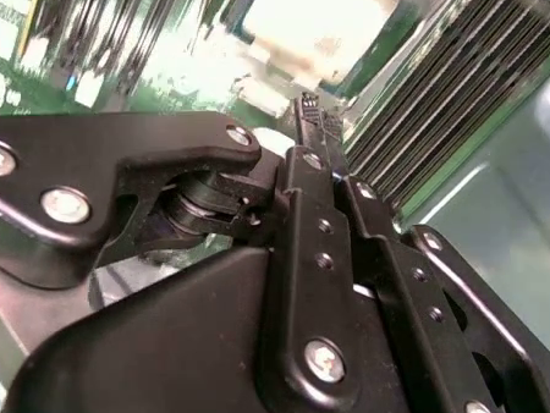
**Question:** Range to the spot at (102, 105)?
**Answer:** roughly 174 millimetres

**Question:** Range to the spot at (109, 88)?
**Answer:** roughly 174 millimetres

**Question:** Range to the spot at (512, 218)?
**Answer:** roughly 177 millimetres

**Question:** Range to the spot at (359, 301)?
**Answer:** roughly 97 millimetres

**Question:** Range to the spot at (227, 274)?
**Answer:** roughly 84 millimetres

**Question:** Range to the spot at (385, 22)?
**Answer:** roughly 171 millimetres

